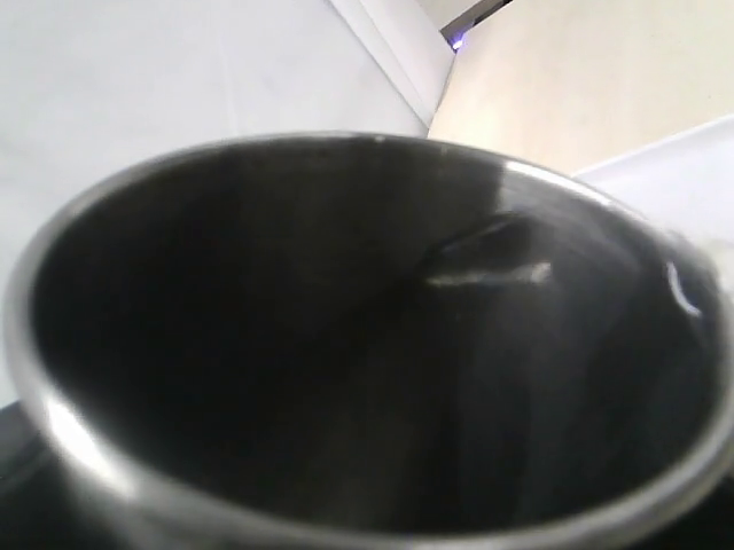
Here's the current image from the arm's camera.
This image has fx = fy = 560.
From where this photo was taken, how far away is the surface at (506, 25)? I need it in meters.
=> About 0.824 meters from the camera.
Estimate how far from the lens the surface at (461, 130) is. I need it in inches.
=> About 27.8 inches.
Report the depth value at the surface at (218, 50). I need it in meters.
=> Close to 0.579 meters.
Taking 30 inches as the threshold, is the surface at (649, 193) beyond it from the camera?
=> No.
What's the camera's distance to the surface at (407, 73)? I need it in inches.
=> Its depth is about 30.8 inches.
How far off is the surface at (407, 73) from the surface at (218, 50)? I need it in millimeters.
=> Around 293 millimeters.
